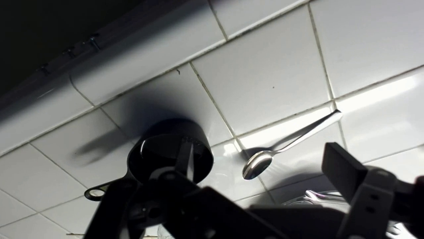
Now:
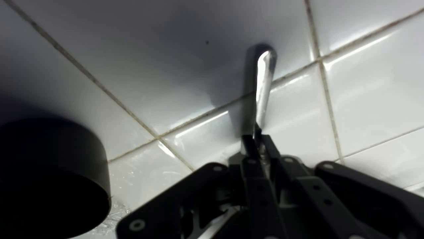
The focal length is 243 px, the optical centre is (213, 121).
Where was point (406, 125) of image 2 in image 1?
[396, 147]
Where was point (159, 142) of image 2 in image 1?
[235, 140]
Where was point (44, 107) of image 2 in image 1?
[184, 113]
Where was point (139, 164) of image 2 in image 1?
[219, 153]
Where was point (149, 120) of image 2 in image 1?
[233, 126]
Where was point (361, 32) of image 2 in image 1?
[356, 87]
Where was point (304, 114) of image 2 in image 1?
[324, 131]
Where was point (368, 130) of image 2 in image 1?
[369, 147]
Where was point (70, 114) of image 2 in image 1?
[195, 118]
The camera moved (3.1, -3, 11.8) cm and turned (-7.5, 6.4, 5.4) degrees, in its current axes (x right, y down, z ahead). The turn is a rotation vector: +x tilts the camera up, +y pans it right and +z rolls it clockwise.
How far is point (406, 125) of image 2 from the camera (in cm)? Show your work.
In image 1: (396, 147)
Lens distortion: small
Without the rotation = (396, 147) rotated by (7.5, -6.4, -5.4) degrees = (357, 100)
Disparity in x = 357 − 406 = -49 px
Pixels from centre = 357 − 213 = 144 px
Depth = (focal length × move right − pixels from centre × move ahead) ÷ disparity = (243 × 3.1 − 144 × 11.8) ÷ (-49) = (753.3 − 1699.2) ÷ (-49) = -945.9 ÷ (-49) = 19.3 cm
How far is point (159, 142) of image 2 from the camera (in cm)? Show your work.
In image 1: (235, 140)
Lens distortion: small
Without the rotation = (235, 140) rotated by (7.5, -6.4, -5.4) degrees = (208, 107)
Disparity in x = 208 − 159 = 49 px
Pixels from centre = 208 − 213 = -5 px
Depth = (focal length × move right − pixels from centre × move ahead) ÷ disparity = (243 × 3.1 − (-5) × 11.8) ÷ 49 = (753.3 − (-59)) ÷ 49 = 812.3 ÷ 49 = 16.6 cm
